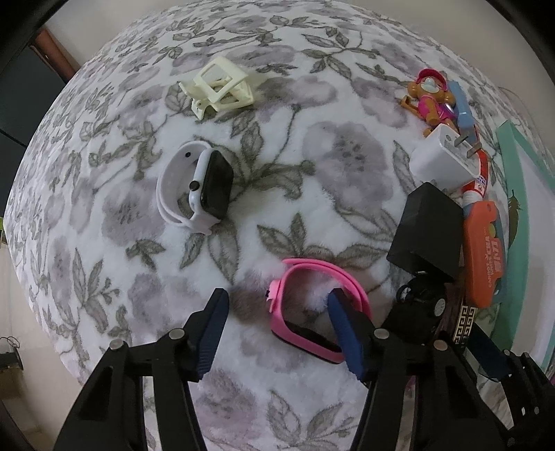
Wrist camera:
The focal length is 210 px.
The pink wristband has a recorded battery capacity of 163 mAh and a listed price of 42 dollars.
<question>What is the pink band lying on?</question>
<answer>The pink band is lying on a light cloth with a floral pattern.</answer>
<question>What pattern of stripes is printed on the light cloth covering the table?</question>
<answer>It has a floral pattern, not stripes.</answer>
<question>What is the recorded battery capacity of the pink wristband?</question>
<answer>163 mAh</answer>
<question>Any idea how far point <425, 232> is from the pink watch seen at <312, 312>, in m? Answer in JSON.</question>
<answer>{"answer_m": 0.062}</answer>
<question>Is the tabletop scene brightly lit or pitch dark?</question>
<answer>Brightly lit</answer>
